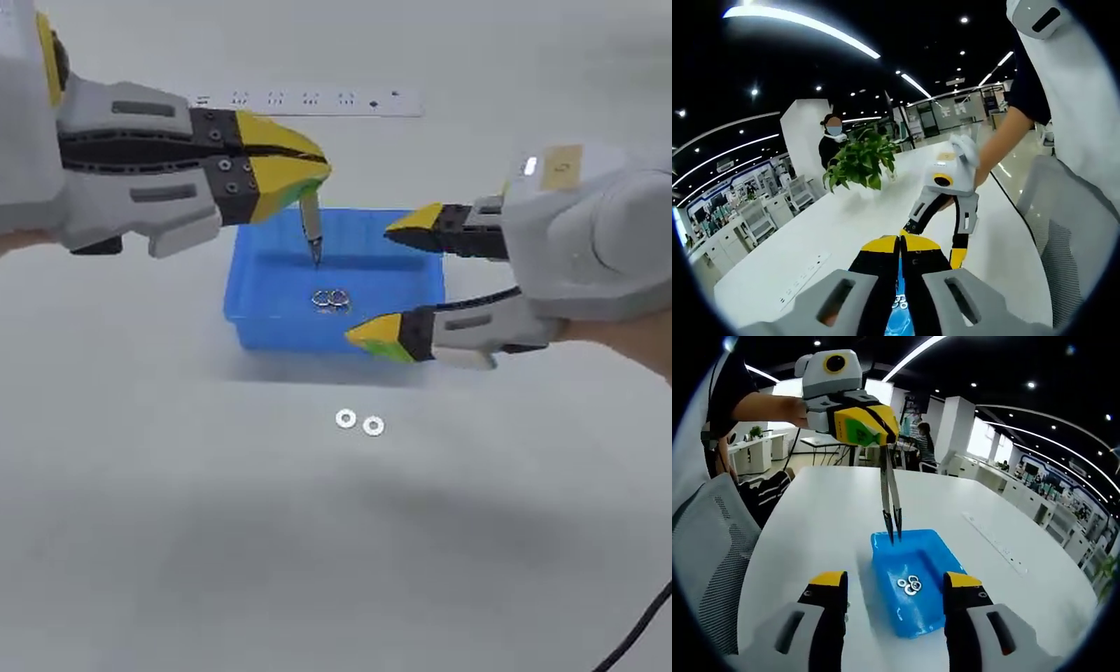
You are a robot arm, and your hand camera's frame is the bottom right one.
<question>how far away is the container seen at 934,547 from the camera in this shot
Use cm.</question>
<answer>Approximately 25.9 cm.</answer>
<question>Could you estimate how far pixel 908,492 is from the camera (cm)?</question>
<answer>Approximately 54.6 cm.</answer>
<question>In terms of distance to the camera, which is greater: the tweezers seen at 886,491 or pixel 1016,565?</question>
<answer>Pixel 1016,565.</answer>
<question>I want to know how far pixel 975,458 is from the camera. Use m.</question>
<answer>Approximately 4.691 m.</answer>
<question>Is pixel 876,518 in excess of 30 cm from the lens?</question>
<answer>Yes.</answer>
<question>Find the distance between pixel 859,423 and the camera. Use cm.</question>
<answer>Approximately 8.6 cm.</answer>
